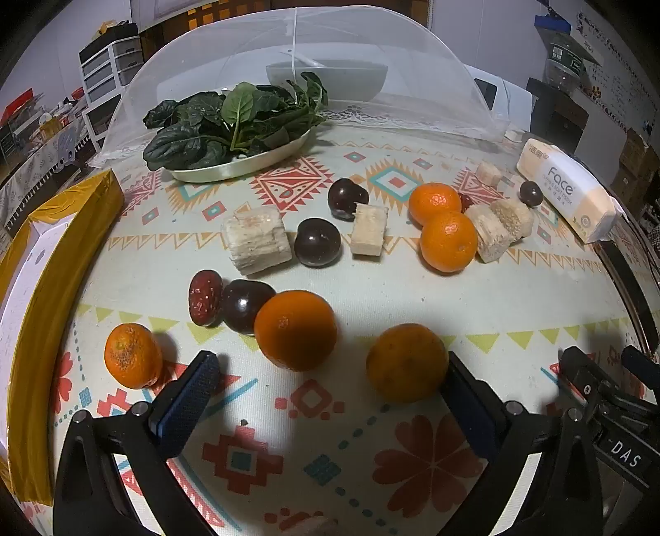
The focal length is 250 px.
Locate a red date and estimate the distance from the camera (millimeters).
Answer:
[205, 298], 116 millimeters

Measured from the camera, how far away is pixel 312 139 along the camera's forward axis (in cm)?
25.7

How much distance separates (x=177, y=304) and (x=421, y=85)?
36.5 cm

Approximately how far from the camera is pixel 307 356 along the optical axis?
0.09m

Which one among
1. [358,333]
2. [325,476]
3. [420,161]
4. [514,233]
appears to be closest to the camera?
[325,476]

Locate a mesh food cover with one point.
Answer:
(289,62)

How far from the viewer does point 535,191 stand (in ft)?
0.60

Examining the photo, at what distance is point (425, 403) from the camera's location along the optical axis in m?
0.10

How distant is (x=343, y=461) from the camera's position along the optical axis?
3.43 inches

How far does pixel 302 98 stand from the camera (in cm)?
21.7

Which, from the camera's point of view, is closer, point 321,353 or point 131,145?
point 321,353

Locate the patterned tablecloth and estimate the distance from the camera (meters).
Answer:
(371, 289), 0.139 meters

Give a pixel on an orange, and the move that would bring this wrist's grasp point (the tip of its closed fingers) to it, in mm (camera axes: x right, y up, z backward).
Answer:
[406,362], offset (30, 4, 42)

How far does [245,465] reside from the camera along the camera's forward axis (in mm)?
84

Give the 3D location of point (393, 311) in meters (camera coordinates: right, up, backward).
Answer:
(0.035, -0.017, -0.131)

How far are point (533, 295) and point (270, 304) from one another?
0.17m

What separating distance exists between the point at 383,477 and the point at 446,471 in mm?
30

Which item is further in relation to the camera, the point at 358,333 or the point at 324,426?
the point at 358,333

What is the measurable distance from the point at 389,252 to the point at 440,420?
0.335 feet

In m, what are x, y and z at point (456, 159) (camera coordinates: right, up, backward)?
(0.149, 0.139, -0.243)

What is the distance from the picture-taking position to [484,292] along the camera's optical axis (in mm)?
137

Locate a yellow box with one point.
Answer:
[54, 289]
